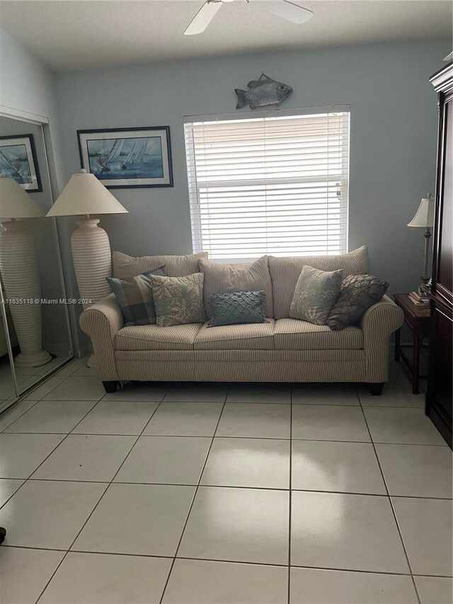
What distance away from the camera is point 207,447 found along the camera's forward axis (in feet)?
8.45

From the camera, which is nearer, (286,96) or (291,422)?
(291,422)

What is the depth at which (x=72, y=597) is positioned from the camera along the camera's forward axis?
165 centimetres

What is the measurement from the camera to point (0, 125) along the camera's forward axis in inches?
125

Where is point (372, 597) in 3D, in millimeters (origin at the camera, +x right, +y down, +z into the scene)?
(519, 1047, 1583)

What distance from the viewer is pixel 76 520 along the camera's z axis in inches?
80.6

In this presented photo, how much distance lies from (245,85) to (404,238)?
185cm

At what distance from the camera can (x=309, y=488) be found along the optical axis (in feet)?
7.09

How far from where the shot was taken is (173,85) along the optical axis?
3785 mm

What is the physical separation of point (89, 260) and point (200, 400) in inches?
59.2

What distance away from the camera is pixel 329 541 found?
6.03 feet

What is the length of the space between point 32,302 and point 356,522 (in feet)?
9.60

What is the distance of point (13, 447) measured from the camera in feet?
8.81

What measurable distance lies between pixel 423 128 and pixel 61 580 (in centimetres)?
381

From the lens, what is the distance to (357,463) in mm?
2346

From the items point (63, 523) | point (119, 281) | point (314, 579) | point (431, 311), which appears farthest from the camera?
point (119, 281)

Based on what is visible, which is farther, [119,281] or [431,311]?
[119,281]

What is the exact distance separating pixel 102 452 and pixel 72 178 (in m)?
2.18

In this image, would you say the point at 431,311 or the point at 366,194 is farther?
the point at 366,194

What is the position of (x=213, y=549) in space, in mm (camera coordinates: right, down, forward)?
(-54, 1014, 1826)

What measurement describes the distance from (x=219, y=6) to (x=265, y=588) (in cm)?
254

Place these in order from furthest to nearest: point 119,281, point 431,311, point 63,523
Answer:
point 119,281
point 431,311
point 63,523

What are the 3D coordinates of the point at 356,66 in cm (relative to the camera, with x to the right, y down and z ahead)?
(104, -188, 356)
